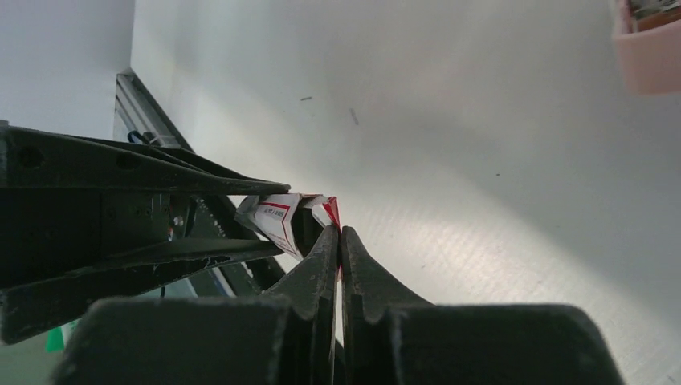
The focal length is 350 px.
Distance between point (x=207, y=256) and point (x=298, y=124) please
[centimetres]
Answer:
Just about 13.7 cm.
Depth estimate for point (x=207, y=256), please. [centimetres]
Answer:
It's 17.1 cm away.
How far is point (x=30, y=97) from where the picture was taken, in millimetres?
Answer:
About 586 mm.
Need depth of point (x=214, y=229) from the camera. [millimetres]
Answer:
Its depth is about 393 mm.
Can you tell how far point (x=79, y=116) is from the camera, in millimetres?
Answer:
Maybe 646 mm.
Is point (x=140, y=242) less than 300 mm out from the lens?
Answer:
yes
